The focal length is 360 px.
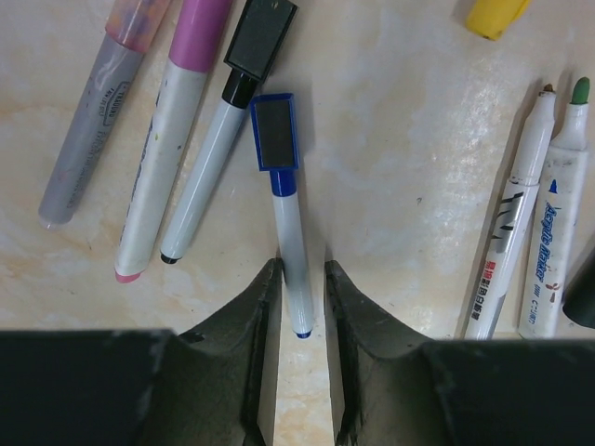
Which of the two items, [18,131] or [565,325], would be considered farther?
[565,325]

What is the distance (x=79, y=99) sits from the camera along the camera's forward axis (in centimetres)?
12.4

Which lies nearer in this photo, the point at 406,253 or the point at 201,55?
the point at 201,55

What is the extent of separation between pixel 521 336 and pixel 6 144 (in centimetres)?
22.8

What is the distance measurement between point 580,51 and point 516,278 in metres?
0.084

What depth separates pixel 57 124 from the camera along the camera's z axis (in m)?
0.129

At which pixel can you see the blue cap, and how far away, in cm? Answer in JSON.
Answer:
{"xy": [275, 130], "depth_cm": 11.2}

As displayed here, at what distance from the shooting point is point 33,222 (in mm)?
151

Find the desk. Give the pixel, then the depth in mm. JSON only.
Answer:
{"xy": [418, 196], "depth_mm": 133}

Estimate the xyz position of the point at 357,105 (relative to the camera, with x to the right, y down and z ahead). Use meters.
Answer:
(0.018, -0.039, 0.119)

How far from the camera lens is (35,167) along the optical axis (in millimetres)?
139

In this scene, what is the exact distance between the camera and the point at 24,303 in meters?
0.176

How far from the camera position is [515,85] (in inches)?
4.42

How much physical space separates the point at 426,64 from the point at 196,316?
0.142m

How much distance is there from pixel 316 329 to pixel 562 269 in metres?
0.102

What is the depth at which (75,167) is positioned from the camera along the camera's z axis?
0.416 feet

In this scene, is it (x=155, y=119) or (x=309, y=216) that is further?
(x=309, y=216)

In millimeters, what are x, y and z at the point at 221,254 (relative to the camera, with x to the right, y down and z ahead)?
(-34, 13, 152)

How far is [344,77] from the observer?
0.115 metres
